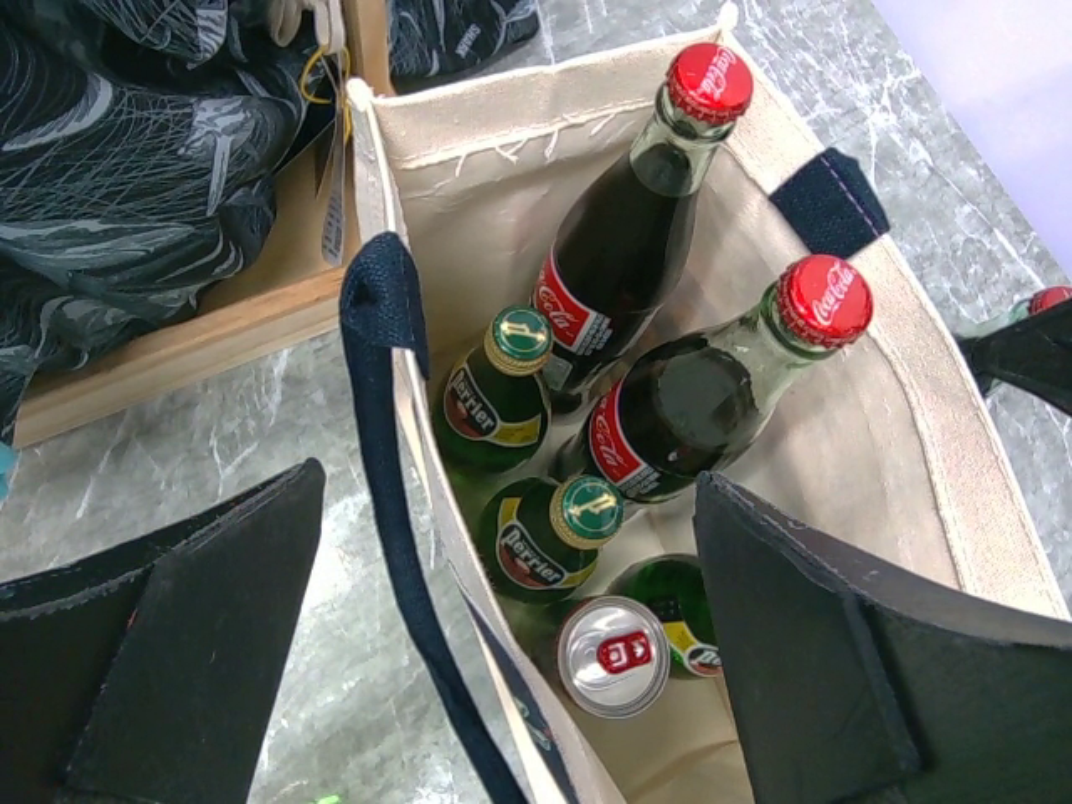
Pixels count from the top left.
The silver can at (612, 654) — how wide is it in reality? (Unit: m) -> approx. 0.051 m
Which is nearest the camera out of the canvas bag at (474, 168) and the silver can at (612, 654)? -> the canvas bag
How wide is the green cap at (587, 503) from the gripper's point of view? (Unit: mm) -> approx. 28 mm
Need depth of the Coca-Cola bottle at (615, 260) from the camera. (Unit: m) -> approx. 0.275 m
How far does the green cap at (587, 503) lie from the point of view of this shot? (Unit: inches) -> approx. 9.9 in
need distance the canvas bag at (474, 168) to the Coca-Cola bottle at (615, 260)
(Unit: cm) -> approx. 6.9 cm
